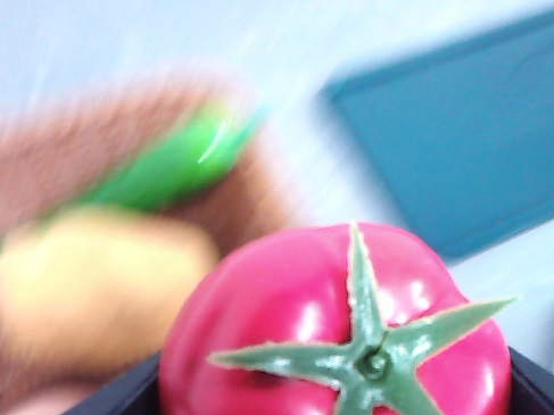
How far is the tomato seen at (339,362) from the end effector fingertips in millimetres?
From the fingertips, the distance to the tomato seen at (339,362) comes to 25 mm.
